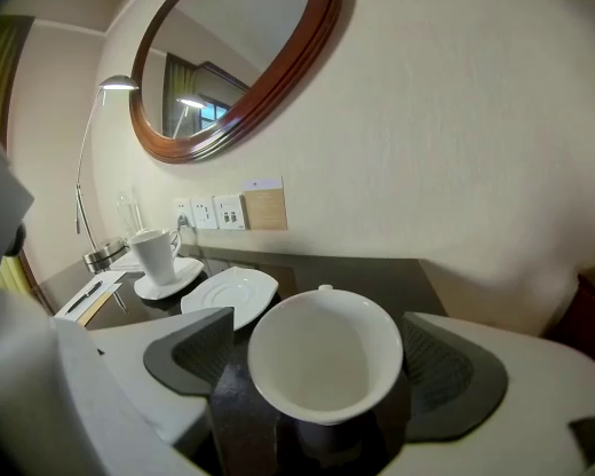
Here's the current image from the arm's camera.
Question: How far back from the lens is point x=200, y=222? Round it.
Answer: It's roughly 47 centimeters from the lens.

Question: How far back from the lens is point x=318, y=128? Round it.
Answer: It's roughly 29 centimeters from the lens.

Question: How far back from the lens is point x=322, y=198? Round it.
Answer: It's roughly 34 centimeters from the lens.

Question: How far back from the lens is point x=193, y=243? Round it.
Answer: It's roughly 53 centimeters from the lens.

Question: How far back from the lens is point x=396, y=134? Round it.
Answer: It's roughly 25 centimeters from the lens.

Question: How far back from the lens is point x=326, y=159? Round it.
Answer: It's roughly 31 centimeters from the lens.

